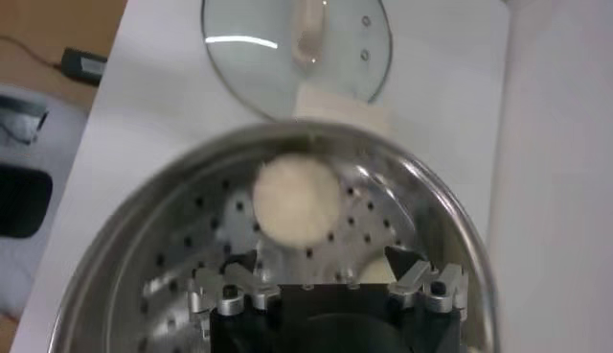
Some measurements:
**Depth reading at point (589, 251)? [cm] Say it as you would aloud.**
Thirty-eight centimetres

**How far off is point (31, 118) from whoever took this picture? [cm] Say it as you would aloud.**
Seventy-nine centimetres

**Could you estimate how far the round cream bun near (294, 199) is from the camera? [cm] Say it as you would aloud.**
Twenty-four centimetres

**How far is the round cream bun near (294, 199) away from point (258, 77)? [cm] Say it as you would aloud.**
Twenty-six centimetres

